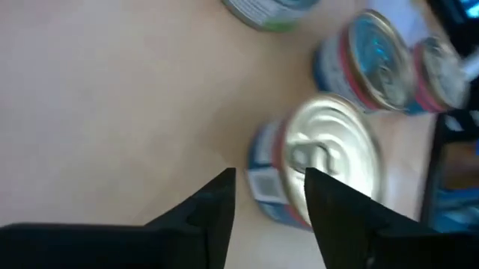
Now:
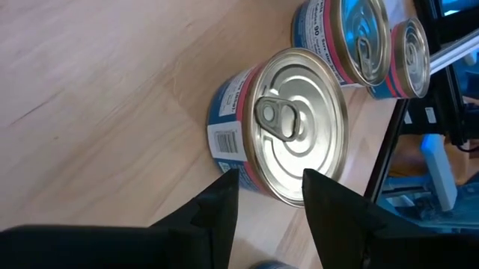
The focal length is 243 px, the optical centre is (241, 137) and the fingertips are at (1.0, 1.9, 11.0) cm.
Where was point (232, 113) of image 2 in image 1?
[268, 160]
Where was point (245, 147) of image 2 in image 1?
[285, 191]
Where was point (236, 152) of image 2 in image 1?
[277, 196]
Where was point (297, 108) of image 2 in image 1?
[328, 148]
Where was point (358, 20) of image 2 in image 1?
[373, 51]
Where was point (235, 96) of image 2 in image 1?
[269, 145]
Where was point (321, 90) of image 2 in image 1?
[349, 126]
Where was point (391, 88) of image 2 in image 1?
[423, 105]
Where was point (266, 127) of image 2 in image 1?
[300, 169]
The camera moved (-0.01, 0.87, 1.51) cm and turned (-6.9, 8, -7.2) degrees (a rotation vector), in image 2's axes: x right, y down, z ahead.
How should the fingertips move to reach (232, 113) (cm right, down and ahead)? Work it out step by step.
Match in image 1: (268, 160)
Lens distortion: small
Corrected for the turn = (268, 160) rotated by (6.9, -8, 7.2) degrees = (233, 132)
Disparity in y = 132 - 113 = 19 px
Pixels from centre = 132 - 137 = -5 px
Depth = (focal length × move down - pixels from centre × move ahead) / disparity = (243 × 0.87 - (-5) × 1.51) / 19 = (211.41 - (-7.55)) / 19 = 218.96 / 19 = 11.5 cm
Right of the camera = (x - centre x) × depth / focal length = (232 - 241) × 11.5 / 243 = -0.4 cm
Down from the camera = (y - centre y) × depth / focal length = (113 - 137) × 11.5 / 243 = -1.1 cm
Offset = (right, down, depth) - fingertips = (-0.4, -1.1, 11.5) - (1.0, 1.9, 11.0) = (-1.4, -3.0, 0.5) cm
Is that point where the fingertips would close? no
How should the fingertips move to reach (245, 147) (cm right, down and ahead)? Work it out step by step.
Match in image 1: (285, 191)
Lens distortion: small
Corrected for the turn = (285, 191) rotated by (6.9, -8, 7.2) degrees = (245, 163)
Disparity in y = 163 - 147 = 16 px
Pixels from centre = 163 - 137 = 26 px
Depth = (focal length × move down - pixels from centre × move ahead) / disparity = (243 × 0.87 - 26 × 1.51) / 16 = (211.41 - 39.26) / 16 = 172.15 / 16 = 10.8 cm
Right of the camera = (x - centre x) × depth / focal length = (245 - 241) × 10.8 / 243 = 0.2 cm
Down from the camera = (y - centre y) × depth / focal length = (147 - 137) × 10.8 / 243 = 0.4 cm
Offset = (right, down, depth) - fingertips = (0.2, 0.4, 10.8) - (1.0, 1.9, 11.0) = (-0.8, -1.5, -0.2) cm
Is that point where the fingertips would close? maybe
